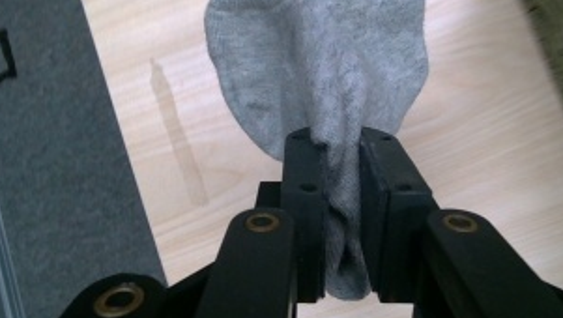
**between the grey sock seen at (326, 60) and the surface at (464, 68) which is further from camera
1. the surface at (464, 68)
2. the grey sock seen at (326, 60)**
1

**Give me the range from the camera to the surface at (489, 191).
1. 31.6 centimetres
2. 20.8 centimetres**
2

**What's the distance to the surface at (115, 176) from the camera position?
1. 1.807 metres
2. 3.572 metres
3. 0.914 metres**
3

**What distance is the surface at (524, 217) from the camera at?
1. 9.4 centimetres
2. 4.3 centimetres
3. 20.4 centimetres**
3

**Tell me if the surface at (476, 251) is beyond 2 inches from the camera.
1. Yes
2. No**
1

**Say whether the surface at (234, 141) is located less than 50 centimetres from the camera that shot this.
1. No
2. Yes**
2

